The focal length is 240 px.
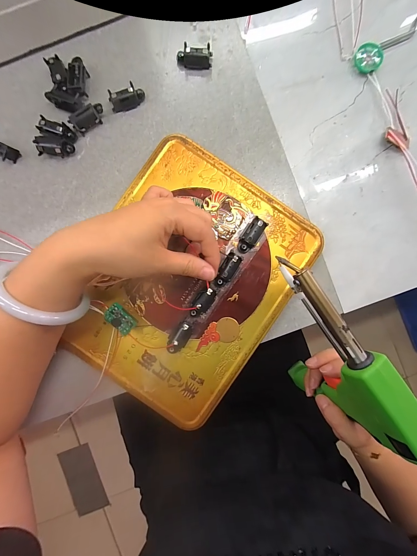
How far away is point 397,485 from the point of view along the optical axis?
0.275 meters

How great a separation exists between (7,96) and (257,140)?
0.262 m

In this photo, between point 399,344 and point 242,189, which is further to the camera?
point 399,344

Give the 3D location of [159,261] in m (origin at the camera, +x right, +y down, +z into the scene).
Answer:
(-0.036, -0.012, 0.182)

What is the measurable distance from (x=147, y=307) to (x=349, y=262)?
21.3 centimetres

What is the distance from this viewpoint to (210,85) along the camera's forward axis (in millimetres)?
256

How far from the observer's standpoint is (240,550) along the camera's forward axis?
200 millimetres

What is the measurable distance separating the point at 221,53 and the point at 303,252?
0.741 feet

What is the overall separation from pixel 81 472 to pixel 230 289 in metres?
1.264

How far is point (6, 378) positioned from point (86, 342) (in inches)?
2.65

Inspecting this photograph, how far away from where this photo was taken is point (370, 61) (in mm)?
250

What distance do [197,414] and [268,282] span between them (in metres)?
0.146

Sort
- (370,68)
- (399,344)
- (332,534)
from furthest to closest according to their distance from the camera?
(399,344) → (370,68) → (332,534)

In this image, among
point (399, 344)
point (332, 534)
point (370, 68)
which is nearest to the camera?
point (332, 534)

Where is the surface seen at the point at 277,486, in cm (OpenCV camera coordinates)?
(7.2, 21.8, 25.6)

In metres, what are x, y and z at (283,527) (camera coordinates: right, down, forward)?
(0.065, 0.216, 0.211)

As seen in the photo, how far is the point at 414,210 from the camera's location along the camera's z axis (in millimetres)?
249

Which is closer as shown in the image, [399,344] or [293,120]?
[293,120]

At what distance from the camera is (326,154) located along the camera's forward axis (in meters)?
0.257

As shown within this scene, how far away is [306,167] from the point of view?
25.7 centimetres

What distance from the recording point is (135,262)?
0.174 meters

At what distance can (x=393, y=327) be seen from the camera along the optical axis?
102.8cm

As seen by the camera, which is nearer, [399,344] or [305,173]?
[305,173]
